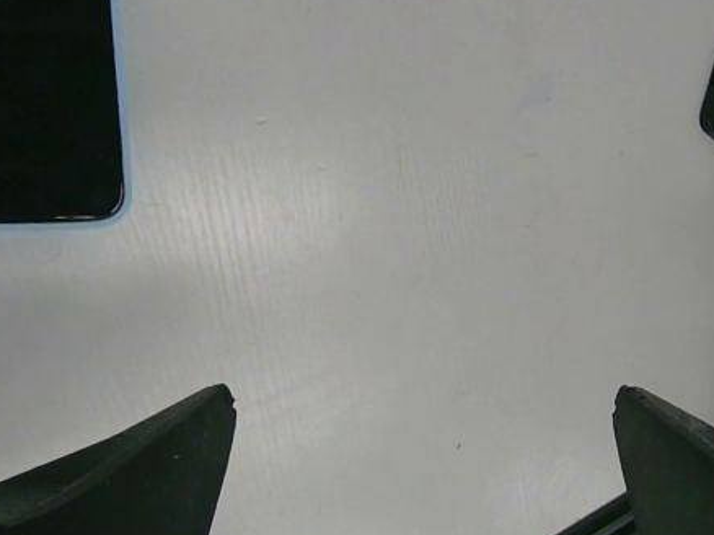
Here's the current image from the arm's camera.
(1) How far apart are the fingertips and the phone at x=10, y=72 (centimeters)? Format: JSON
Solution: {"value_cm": 20.3}
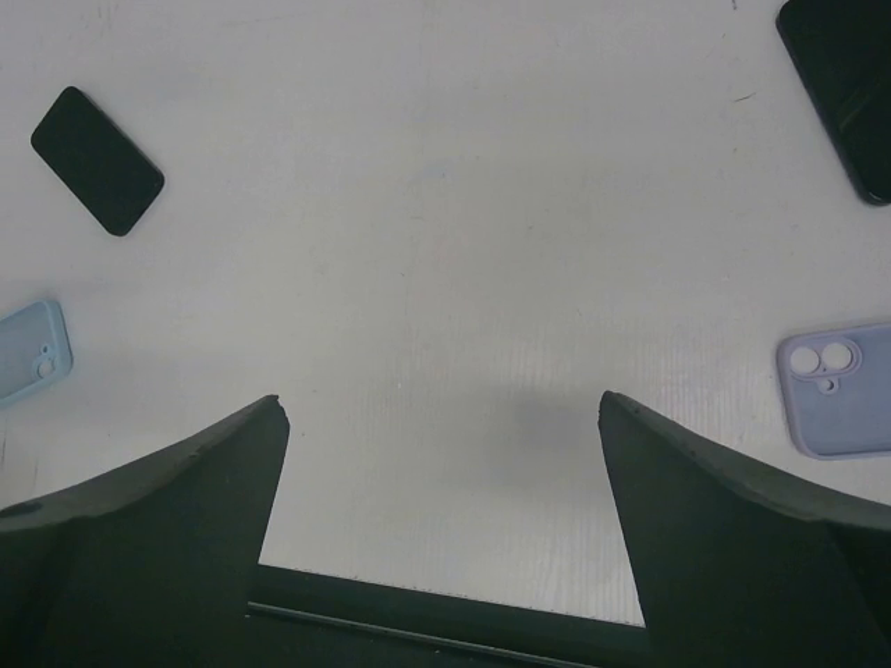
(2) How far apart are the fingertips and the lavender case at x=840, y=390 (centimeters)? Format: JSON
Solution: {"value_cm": 29.2}
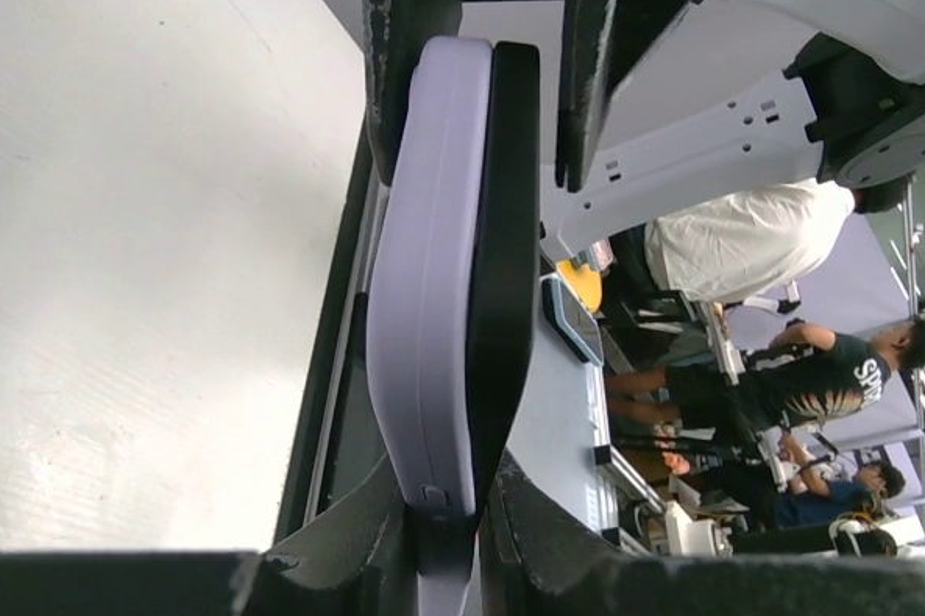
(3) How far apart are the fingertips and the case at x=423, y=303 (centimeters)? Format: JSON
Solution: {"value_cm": 8.3}
